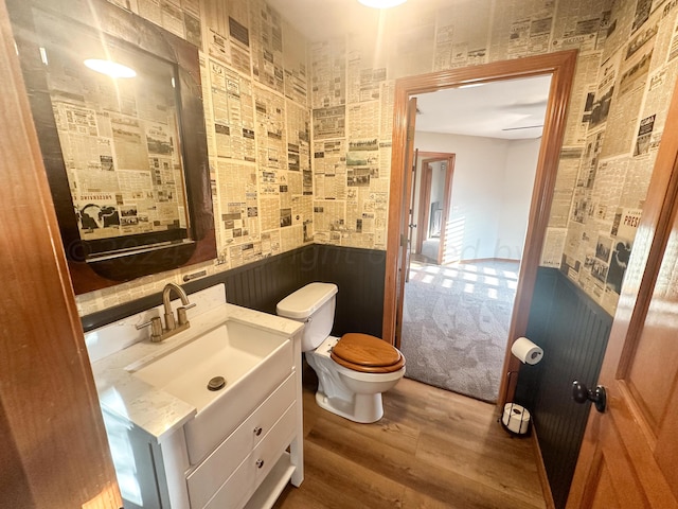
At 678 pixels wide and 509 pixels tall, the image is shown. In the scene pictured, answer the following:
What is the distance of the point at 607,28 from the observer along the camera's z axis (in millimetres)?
1200

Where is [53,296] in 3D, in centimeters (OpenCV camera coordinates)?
(-31, 5, 30)

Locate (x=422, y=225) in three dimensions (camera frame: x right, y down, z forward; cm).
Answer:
(166, -58, 547)

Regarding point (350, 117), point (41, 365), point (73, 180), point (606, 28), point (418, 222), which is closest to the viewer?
point (41, 365)

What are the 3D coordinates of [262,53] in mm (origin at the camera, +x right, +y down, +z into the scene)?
(-394, -1030, 1410)

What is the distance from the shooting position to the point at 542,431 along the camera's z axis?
1413 mm

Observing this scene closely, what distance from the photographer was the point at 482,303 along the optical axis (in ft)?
11.0

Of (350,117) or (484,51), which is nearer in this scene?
(484,51)

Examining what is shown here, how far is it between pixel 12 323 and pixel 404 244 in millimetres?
1818

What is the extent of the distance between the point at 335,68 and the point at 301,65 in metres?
0.21

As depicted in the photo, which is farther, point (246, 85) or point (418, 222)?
point (418, 222)

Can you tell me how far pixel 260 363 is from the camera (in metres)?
0.92

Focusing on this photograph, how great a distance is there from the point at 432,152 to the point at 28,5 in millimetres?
4667

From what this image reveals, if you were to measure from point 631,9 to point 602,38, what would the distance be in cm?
23

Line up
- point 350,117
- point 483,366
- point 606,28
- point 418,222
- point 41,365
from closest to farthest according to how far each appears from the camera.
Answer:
point 41,365 → point 606,28 → point 350,117 → point 483,366 → point 418,222

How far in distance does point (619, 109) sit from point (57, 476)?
178 cm

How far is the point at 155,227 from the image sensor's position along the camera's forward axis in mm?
1055

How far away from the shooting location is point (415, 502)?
4.09ft

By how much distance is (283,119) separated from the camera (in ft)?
5.28

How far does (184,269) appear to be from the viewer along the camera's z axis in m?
1.18

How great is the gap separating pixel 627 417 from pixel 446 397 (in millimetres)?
1435

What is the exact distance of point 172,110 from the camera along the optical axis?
1.06 metres

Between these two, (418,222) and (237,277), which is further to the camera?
(418,222)
